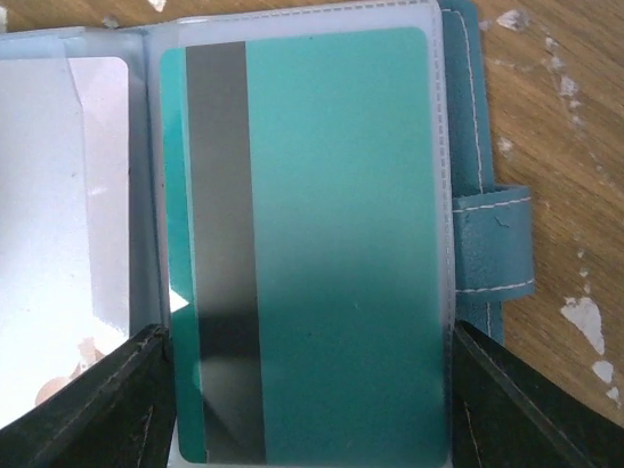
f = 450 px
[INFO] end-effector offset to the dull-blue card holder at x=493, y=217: right 4 centimetres; up 3 centimetres; forward 0 centimetres
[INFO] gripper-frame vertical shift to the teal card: up 3 centimetres
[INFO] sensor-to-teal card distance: 9 centimetres
